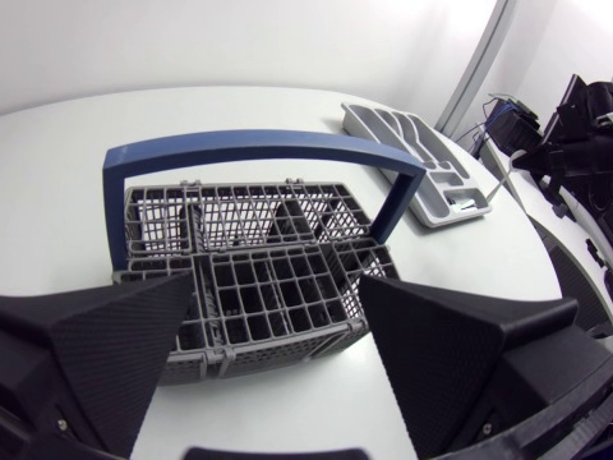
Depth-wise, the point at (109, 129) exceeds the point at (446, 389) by 35 centimetres.
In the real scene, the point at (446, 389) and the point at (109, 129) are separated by 57 centimetres, point to point.
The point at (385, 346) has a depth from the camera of 9 centimetres.
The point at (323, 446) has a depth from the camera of 23 centimetres.
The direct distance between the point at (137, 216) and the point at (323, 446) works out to 28 centimetres.
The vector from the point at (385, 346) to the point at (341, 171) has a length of 47 centimetres.
